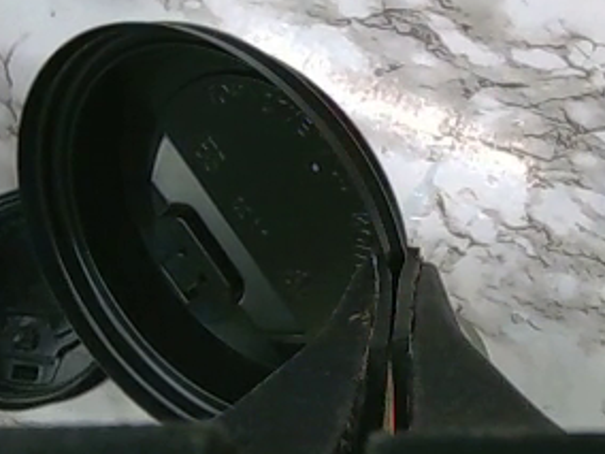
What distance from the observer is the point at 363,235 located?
0.533 feet

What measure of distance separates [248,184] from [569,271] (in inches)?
8.12

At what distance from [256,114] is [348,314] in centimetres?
5.8

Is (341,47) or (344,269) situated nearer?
(344,269)

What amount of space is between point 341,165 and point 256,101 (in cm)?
2.1

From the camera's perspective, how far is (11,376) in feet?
1.25

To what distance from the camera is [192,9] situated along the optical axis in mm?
400

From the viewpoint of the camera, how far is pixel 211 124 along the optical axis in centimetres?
17.2

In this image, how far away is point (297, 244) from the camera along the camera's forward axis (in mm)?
173

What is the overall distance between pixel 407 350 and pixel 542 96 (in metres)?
0.27

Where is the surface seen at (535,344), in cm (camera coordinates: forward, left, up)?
(34.1, -9.7, -4.9)

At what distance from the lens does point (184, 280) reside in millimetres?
191

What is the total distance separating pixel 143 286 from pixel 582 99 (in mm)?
220

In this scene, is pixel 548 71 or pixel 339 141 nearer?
pixel 339 141

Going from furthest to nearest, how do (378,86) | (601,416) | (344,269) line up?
(378,86) → (601,416) → (344,269)

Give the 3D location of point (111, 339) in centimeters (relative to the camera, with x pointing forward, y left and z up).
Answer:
(19.2, 4.1, -2.4)

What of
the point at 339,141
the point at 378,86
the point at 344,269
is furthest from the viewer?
the point at 378,86

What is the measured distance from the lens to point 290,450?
0.246ft

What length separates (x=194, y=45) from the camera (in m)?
0.16

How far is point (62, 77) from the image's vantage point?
172 millimetres

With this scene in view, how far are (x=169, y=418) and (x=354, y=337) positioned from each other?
9.3 centimetres

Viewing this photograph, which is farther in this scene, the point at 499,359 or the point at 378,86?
the point at 378,86

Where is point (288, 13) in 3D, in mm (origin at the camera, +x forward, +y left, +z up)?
(384, 6, 98)
